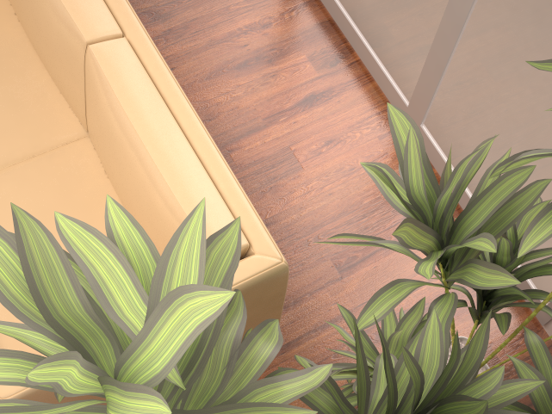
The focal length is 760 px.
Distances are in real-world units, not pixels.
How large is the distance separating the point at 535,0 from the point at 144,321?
5.84ft

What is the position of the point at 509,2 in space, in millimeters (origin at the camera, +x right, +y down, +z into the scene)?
(731, -634, 2453)

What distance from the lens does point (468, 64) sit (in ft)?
9.11

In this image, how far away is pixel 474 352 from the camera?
4.58 feet

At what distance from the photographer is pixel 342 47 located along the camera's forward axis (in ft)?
11.7

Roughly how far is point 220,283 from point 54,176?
1769mm

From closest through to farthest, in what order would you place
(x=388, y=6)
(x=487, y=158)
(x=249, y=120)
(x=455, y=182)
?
(x=455, y=182)
(x=487, y=158)
(x=388, y=6)
(x=249, y=120)

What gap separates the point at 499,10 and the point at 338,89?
1048mm

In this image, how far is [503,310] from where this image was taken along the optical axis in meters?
3.03

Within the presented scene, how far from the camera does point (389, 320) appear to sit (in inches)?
90.7

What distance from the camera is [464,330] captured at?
2.98 m

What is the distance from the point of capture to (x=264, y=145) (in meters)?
3.30

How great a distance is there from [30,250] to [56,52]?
6.22 feet

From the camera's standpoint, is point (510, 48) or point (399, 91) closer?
point (510, 48)

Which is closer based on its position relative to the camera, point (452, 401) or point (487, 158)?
point (452, 401)

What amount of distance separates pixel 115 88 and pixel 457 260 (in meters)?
1.17

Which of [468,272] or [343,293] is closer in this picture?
[468,272]

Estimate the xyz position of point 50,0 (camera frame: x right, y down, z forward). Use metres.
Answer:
(-0.69, -0.63, 2.54)

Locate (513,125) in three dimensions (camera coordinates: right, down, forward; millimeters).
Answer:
(827, -284, 2669)

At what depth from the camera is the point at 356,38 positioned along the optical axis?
3463mm

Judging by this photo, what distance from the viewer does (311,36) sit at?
141 inches

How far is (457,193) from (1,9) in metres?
2.05

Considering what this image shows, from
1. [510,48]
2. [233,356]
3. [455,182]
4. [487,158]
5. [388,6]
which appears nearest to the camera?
[233,356]
